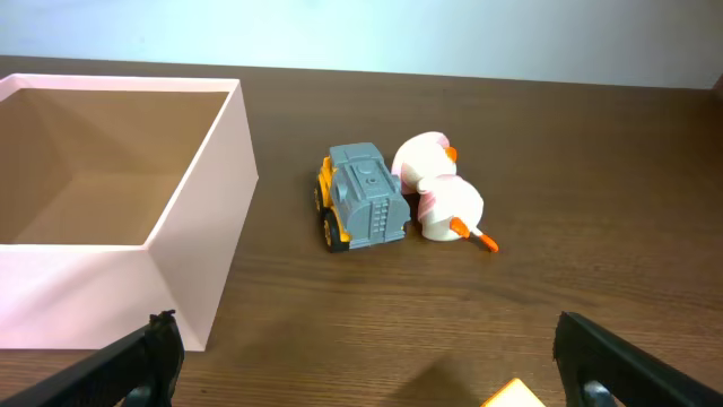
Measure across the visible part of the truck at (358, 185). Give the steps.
Actual size ≈ 8.4 cm
Edge pixels: (350, 144), (370, 246)
Apparent size = sqrt((370 - 350)^2 + (246 - 144)^2) = 104 px
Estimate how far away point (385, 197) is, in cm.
25.8
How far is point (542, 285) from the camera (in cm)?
28.8
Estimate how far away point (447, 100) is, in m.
0.520
